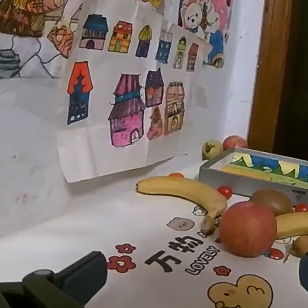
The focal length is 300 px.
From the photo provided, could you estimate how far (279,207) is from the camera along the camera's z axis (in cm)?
38.9

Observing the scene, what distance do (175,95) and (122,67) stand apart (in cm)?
16.9

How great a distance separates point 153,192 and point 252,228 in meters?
0.209

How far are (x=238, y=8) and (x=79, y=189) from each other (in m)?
0.672

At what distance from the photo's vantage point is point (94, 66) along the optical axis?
0.392 metres

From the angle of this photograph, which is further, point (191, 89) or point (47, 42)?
point (191, 89)

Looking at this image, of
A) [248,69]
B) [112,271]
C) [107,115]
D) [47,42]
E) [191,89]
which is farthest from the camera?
[248,69]

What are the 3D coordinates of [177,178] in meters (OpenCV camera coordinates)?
(0.038, 0.041, 0.493)

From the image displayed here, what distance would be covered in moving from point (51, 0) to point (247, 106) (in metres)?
0.648

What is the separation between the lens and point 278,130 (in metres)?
0.832

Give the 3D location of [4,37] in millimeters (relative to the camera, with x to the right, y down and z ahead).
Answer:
(-161, -123, 271)

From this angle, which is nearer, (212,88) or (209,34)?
(209,34)

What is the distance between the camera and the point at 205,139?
2.478 feet

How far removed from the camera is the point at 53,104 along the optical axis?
0.352 metres

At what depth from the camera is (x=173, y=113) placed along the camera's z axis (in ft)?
1.913

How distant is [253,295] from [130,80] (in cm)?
35.1

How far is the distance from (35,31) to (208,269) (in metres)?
0.325

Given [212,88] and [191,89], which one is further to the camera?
[212,88]

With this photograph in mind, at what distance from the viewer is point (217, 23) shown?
665mm

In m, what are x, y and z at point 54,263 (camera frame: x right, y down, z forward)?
(-0.106, 0.109, 0.283)

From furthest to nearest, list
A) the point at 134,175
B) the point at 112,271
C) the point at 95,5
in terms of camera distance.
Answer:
the point at 134,175
the point at 95,5
the point at 112,271

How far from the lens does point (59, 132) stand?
0.368 meters

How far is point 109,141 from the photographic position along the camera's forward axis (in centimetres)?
44.5
